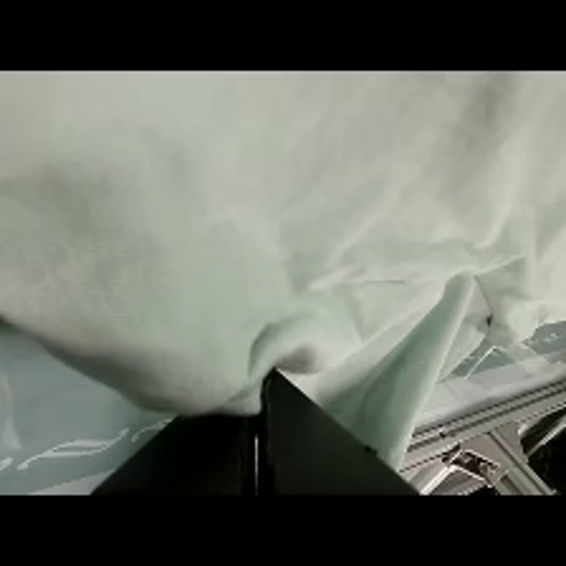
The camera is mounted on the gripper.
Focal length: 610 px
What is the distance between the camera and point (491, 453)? Approx. 344 millimetres.
